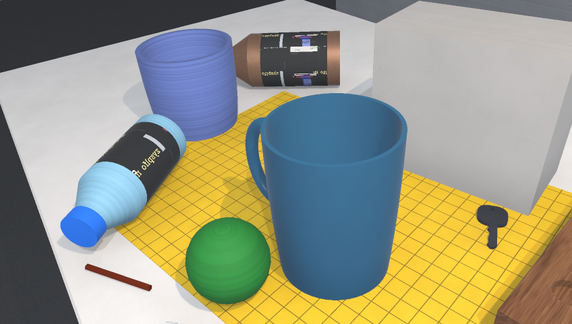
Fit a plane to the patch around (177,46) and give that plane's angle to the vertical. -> 0°.
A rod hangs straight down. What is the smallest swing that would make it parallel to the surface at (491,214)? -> 90°.
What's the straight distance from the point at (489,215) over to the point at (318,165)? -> 7.5 inches.
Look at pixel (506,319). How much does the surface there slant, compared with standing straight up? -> 1°.
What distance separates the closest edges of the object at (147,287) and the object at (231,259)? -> 1.4 inches.
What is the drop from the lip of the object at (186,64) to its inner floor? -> 3.3 inches.
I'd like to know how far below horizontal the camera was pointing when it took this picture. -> 34°.
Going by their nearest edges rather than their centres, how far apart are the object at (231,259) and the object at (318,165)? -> 0.3 inches.
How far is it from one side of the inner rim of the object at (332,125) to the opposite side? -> 3.3 inches.
